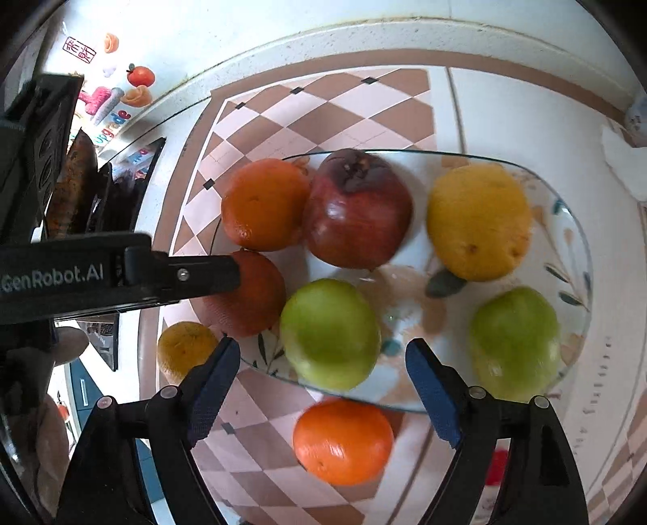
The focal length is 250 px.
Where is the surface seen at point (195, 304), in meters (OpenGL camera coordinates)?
(-0.124, -0.030, -0.224)

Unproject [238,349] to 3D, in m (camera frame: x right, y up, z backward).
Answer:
(-0.039, -0.036, -0.111)

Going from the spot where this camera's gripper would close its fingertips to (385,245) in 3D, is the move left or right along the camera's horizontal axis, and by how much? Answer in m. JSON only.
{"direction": "right", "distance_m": 0.030}

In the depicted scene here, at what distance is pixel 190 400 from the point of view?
0.222ft

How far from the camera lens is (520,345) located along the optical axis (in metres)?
0.081

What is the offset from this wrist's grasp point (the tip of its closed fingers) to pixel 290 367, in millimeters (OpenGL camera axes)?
(-21, -25, -25)

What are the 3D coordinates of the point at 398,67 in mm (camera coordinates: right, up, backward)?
(81, 218, -185)

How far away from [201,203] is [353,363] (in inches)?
9.09

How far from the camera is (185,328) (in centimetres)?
17.6

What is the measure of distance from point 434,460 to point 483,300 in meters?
0.119

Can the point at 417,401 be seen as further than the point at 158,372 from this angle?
No

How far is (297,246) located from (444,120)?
0.542 feet

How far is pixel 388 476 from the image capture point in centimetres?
13.7

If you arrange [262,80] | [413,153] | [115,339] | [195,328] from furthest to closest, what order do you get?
[115,339], [262,80], [195,328], [413,153]

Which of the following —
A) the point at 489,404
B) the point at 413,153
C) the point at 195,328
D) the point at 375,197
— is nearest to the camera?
the point at 489,404

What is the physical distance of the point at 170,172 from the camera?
0.288m

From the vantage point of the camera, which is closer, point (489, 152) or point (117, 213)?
point (489, 152)

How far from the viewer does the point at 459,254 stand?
10.0 centimetres

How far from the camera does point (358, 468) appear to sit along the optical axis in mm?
106

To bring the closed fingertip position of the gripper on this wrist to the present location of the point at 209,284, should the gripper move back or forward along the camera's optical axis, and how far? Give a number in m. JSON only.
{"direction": "back", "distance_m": 0.022}

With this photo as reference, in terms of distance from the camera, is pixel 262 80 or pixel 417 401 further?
pixel 262 80

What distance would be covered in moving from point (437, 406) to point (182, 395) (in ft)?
0.296

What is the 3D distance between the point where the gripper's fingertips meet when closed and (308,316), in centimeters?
2.3

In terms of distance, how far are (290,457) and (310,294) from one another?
0.152m

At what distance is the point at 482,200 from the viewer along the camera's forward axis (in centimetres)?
8.8

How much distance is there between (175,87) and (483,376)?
52.0 centimetres

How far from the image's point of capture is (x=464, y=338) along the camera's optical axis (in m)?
0.133
